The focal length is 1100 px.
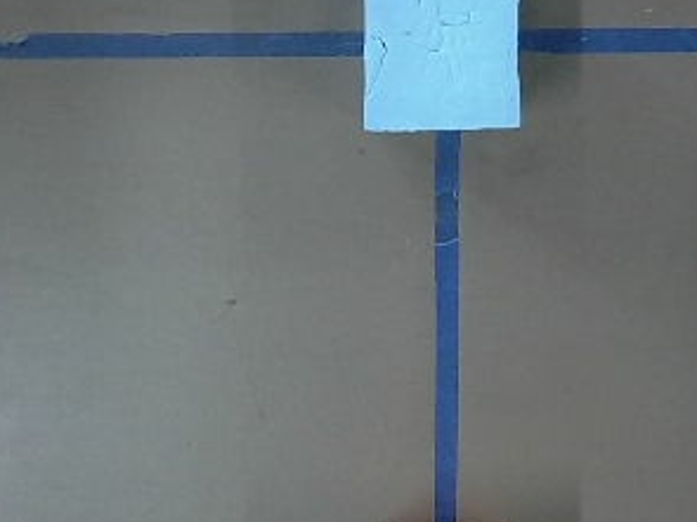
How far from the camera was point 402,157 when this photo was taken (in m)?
0.464

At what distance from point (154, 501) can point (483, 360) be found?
0.160 meters

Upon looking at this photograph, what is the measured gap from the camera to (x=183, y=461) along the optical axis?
1.614 ft

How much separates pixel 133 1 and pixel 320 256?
0.130 metres

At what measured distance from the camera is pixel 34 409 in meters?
0.490

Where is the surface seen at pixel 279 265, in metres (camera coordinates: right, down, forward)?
(-0.029, 0.002, 0.474)

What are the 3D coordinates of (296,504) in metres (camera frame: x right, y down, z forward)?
(-0.023, 0.109, 0.494)

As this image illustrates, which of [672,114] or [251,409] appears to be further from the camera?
[251,409]

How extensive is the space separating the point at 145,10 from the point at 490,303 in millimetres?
190

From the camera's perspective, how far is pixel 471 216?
0.467 meters

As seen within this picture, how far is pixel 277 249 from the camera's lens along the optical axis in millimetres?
473

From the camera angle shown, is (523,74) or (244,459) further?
(244,459)

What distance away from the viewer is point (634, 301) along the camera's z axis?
47.1cm

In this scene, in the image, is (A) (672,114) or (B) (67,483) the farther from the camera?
(B) (67,483)

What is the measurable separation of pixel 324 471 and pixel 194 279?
0.338 ft

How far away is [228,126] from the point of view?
464 mm

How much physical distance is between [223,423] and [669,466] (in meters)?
0.199

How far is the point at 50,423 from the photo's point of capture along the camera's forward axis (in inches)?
19.31

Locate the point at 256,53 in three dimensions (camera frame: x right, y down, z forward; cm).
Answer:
(-3.8, -8.6, 45.8)

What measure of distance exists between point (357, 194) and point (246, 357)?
87 mm

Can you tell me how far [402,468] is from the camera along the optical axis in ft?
1.603
